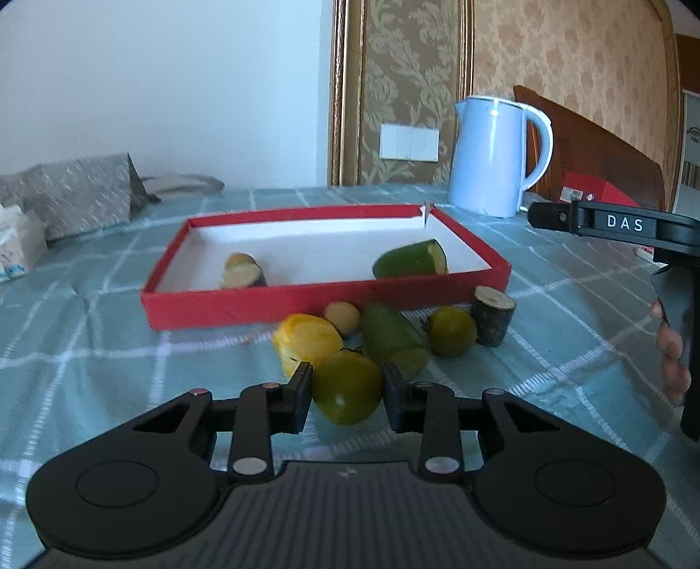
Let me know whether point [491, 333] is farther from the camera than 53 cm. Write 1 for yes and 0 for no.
0

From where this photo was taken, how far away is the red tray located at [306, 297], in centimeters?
23.7 cm

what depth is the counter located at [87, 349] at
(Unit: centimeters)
19.4 cm

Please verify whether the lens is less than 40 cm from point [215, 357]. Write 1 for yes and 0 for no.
1

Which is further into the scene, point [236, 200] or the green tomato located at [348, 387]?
point [236, 200]

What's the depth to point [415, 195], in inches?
25.6 in

